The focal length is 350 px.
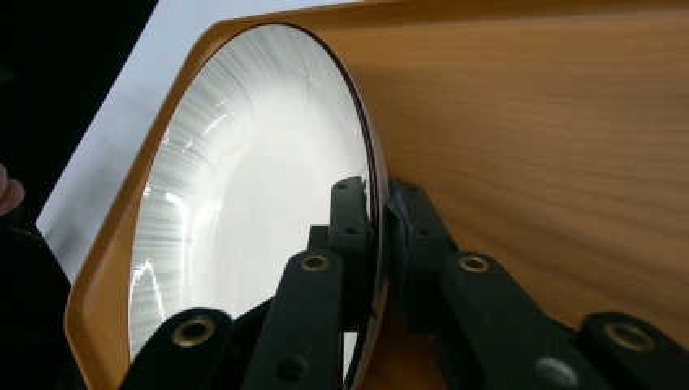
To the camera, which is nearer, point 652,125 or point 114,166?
point 652,125

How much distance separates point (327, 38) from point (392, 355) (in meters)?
0.17

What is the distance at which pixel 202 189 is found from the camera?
0.656 feet

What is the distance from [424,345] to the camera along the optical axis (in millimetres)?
124

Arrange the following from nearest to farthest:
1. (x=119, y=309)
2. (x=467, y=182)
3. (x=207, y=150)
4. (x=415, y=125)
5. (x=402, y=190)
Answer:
(x=402, y=190) < (x=467, y=182) < (x=415, y=125) < (x=207, y=150) < (x=119, y=309)

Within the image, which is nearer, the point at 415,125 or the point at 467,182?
the point at 467,182

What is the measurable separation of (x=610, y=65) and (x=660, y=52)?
1.3 cm

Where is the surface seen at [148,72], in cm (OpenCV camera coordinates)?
(-20.6, -12.9, 37.0)

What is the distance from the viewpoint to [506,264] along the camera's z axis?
11.8cm

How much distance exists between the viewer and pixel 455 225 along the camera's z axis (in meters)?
0.13

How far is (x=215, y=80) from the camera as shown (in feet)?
0.63

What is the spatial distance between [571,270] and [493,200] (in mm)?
33

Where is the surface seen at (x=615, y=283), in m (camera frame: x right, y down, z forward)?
(0.077, 0.025, 0.100)

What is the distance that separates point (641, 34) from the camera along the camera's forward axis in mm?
116

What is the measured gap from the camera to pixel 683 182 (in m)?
0.10

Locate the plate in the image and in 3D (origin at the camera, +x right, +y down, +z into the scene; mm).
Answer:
(246, 202), at (-50, 4, 181)

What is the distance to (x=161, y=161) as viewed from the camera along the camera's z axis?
201mm

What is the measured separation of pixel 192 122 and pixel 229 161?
3.2 cm
